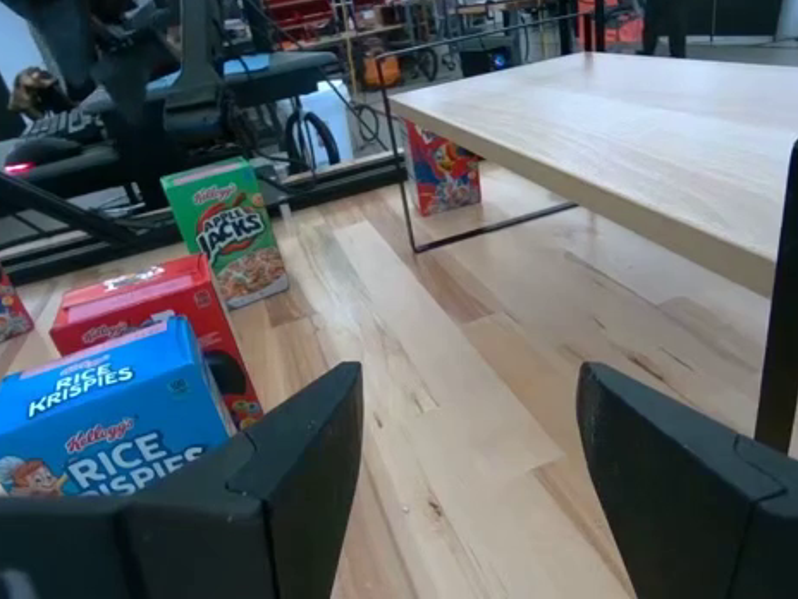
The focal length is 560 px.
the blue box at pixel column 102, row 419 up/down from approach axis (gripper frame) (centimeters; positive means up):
-5.9
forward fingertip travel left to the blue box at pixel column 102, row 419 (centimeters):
7.8
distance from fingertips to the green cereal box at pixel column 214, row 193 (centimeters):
41.3
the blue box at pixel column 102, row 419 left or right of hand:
left
